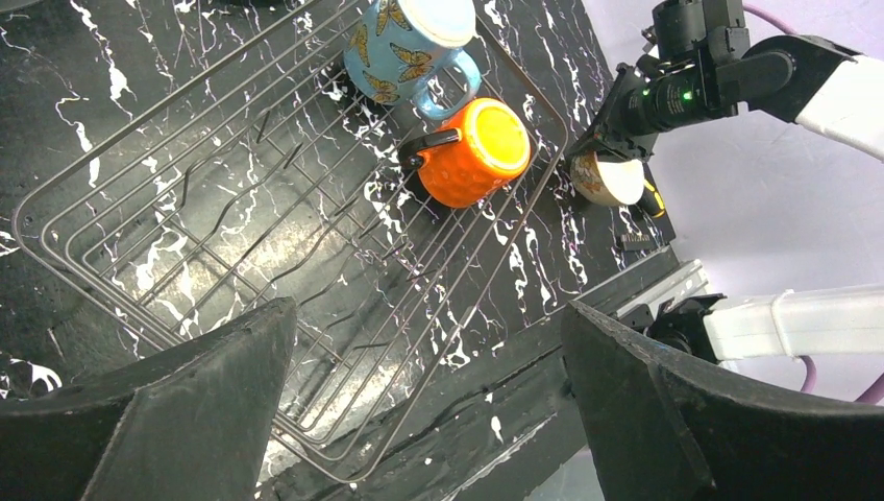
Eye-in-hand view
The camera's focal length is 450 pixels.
To bring the dish rack at column 244, row 203 to the middle of the view, should the viewport pan right or left? -> left
The dish rack at column 244, row 203 would end up on which side, right or left, if the picture were turned through 180°? -> right
